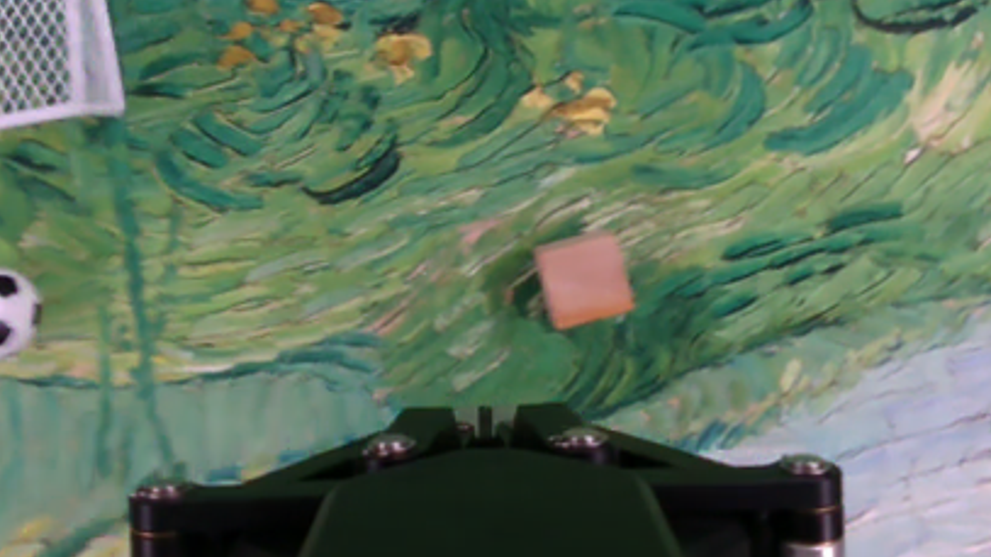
From the lens, the small block at (585, 278) is about 0.417 m away.
A grasp on the small block at (585, 278) requires a jaw opening of about 0.032 m.
